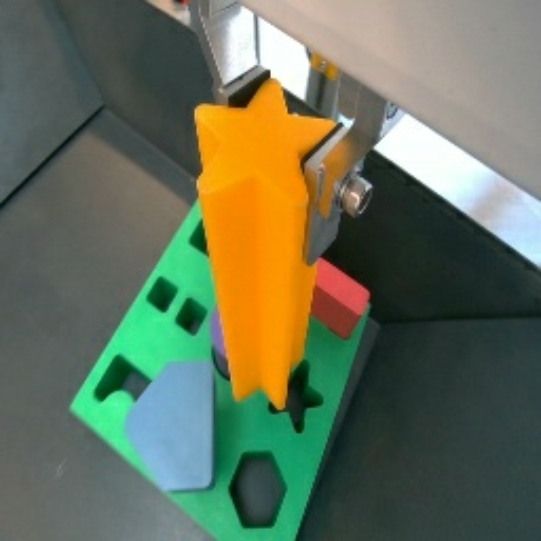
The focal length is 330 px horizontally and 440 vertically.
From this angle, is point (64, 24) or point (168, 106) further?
point (64, 24)

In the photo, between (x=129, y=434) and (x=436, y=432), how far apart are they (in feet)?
0.856

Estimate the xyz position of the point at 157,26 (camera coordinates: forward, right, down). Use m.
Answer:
(0.407, -0.133, -0.228)

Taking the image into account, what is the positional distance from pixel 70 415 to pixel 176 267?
168mm

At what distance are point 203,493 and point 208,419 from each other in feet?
0.348

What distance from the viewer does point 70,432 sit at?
0.355 m

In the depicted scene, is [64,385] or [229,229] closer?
[229,229]

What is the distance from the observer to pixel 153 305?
374 millimetres

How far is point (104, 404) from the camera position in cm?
32.0

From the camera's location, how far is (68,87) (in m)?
0.497

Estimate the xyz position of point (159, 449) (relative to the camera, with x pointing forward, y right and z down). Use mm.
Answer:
(216, -69, 89)

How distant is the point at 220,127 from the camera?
0.444ft

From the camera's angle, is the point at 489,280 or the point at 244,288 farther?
the point at 489,280

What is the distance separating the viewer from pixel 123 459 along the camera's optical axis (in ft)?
1.143

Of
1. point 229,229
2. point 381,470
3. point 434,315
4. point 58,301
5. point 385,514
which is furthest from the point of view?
point 58,301

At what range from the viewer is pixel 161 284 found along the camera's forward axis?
0.379 m

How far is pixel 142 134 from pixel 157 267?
219 mm

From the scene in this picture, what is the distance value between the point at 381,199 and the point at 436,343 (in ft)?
0.426

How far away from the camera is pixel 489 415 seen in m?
0.279

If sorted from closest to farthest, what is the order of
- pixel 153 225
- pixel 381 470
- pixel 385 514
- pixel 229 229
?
pixel 229 229 → pixel 385 514 → pixel 381 470 → pixel 153 225

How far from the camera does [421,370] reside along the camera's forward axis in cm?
34.3

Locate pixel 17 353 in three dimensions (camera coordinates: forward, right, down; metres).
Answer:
(0.382, -0.288, 0.074)

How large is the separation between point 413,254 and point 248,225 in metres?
0.276
